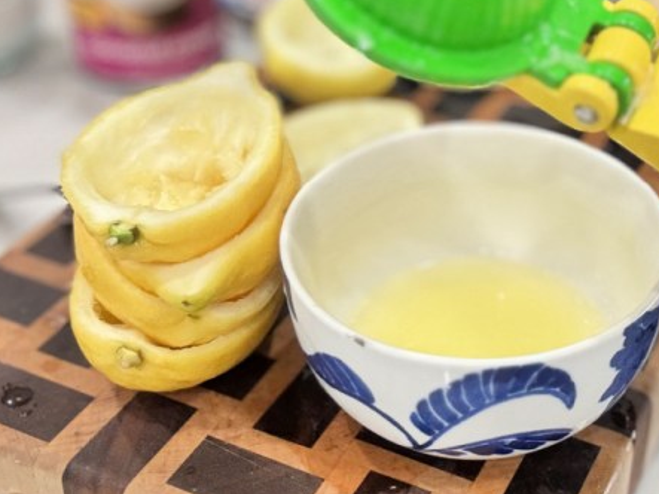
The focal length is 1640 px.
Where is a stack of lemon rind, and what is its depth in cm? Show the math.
Position in the image: (177, 229)
Opposite edges: (148, 390), (210, 69)
Span in pixels = sqrt((210 - 148)^2 + (390 - 69)^2) = 327 px
True span: about 10.0 cm
Depth = focal length * true span / span in pixels = 1640 * 10.0 / 327 = 50.2 cm
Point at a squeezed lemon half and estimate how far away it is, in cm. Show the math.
Position in the image: (176, 165)
Opposite edges: (79, 219), (278, 106)
Span in pixels = sqrt((278 - 79)^2 + (219 - 106)^2) = 229 px
True span: about 7.3 cm
Depth = focal length * true span / span in pixels = 1640 * 7.3 / 229 = 52.3 cm
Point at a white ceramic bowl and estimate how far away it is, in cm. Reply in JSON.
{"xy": [475, 220], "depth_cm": 57.1}
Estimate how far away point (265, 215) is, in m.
0.503
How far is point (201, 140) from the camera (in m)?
0.531
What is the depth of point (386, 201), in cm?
55.4
